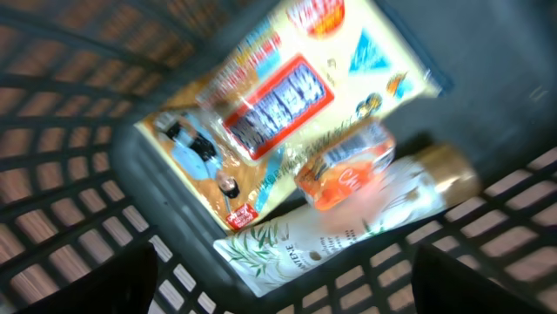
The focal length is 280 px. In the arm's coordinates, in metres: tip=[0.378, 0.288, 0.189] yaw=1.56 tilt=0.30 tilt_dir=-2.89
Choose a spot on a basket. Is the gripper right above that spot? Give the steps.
Basket: at (101, 57)
Going straight down, the gripper lands at: (291, 172)
Gap right in the picture: about -0.114 m
Gap up in the picture: about 0.080 m
Picture right, in the arm's axes = (cos(yaw), sin(yaw)) = (cos(1.56), sin(1.56)) = (0.011, 1.000)
Picture up, in the arm's axes = (-sin(yaw), cos(yaw)) = (-1.000, 0.011)
Move = gap right * picture right + gap up * picture up = -0.114 * (0.011, 1.000) + 0.080 * (-1.000, 0.011) = (-0.081, -0.113) m
Target = tip + move = (0.378, 0.288) + (-0.081, -0.113) = (0.297, 0.175) m
Length of the move = sqrt((-0.081)^2 + (-0.113)^2) = 0.139 m
Lined up (within 0.02 m)? 0.139 >= 0.02, so no
